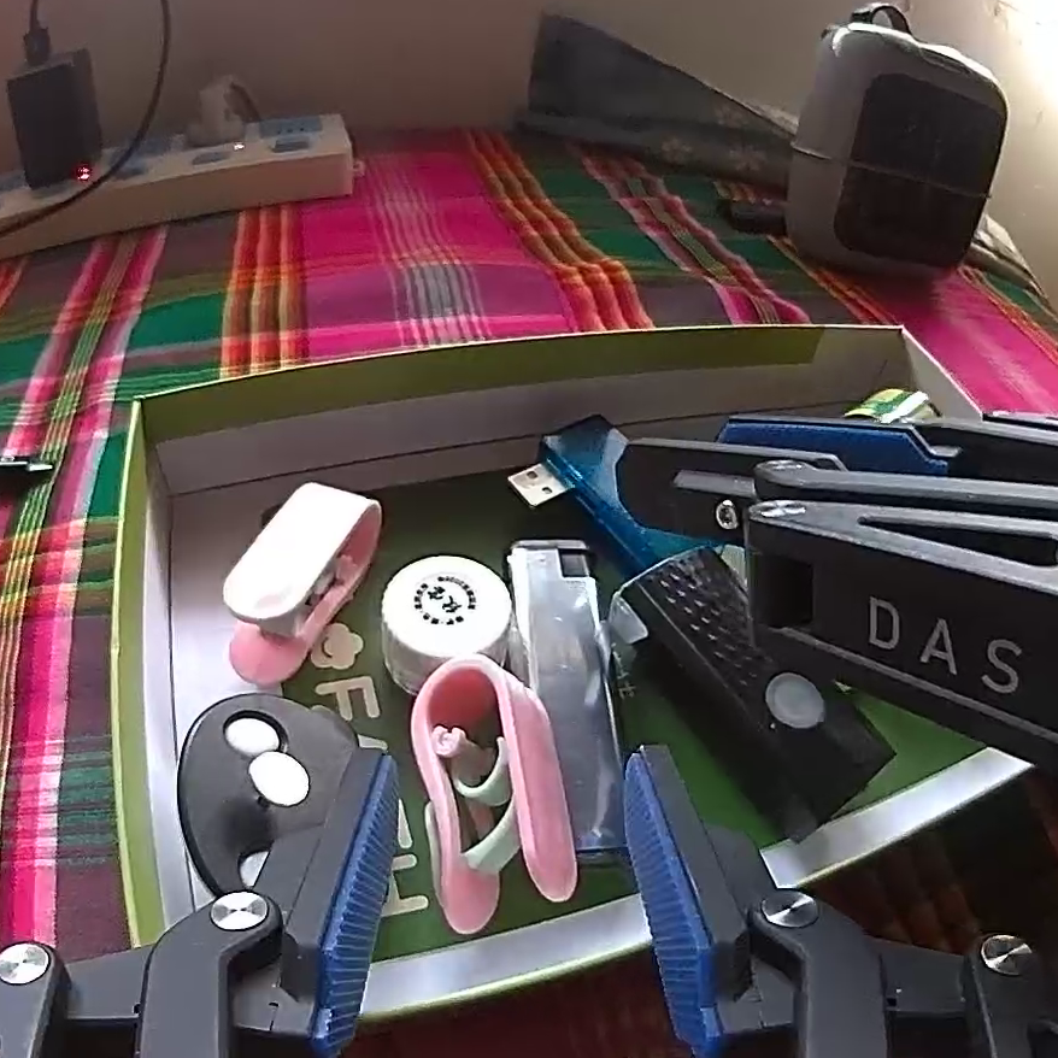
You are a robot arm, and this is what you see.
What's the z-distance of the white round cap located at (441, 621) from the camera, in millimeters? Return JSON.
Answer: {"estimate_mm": 148}
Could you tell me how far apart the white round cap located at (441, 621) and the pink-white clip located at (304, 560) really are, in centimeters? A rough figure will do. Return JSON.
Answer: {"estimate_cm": 3}
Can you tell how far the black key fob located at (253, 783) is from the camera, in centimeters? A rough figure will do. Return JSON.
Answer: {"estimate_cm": 12}
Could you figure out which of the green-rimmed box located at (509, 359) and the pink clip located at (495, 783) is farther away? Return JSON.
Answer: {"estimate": "green-rimmed box"}
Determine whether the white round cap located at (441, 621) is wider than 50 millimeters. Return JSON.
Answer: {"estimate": false}
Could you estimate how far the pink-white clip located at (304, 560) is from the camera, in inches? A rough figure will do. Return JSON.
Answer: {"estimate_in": 6}
